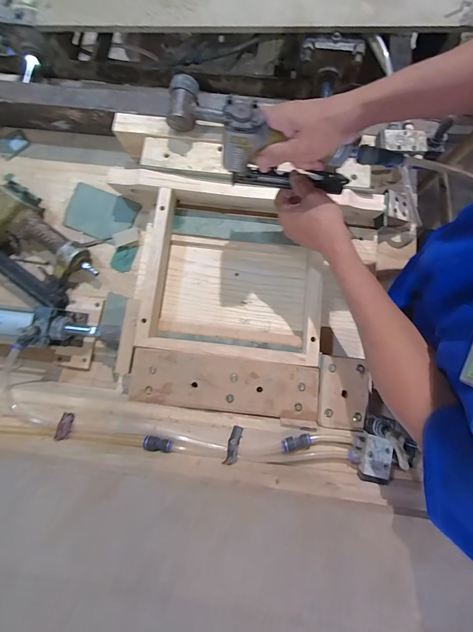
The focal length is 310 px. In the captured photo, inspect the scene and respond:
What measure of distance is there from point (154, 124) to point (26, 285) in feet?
1.189

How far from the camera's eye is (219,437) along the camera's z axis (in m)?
0.472

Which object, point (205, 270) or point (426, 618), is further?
point (205, 270)

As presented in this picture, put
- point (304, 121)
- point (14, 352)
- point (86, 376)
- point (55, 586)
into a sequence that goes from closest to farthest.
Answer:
1. point (304, 121)
2. point (55, 586)
3. point (14, 352)
4. point (86, 376)

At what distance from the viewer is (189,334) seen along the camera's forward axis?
53.9 centimetres

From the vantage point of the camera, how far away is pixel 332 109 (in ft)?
1.033

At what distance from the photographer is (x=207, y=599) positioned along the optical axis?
0.391 meters

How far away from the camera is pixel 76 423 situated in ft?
1.548

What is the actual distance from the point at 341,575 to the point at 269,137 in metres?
0.531

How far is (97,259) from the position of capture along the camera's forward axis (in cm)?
58.3

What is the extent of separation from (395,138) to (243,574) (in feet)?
2.087

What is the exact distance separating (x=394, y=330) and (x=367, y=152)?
0.241m

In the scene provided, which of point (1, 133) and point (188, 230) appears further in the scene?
point (1, 133)

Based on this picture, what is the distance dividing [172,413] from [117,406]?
0.081 m

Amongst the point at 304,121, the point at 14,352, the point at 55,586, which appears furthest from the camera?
the point at 14,352

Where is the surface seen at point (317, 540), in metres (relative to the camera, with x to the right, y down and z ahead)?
(0.099, 0.263, 0.406)

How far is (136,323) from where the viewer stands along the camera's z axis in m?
0.496

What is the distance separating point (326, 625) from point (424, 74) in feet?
1.995

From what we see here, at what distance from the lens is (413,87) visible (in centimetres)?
29.1

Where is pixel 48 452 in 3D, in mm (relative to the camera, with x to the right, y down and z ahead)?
(-235, 165, 424)

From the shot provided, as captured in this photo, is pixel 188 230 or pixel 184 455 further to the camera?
pixel 188 230

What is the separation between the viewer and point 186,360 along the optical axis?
1.614 feet

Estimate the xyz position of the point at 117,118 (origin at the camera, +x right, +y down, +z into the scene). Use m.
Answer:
(-0.212, -0.358, 0.515)
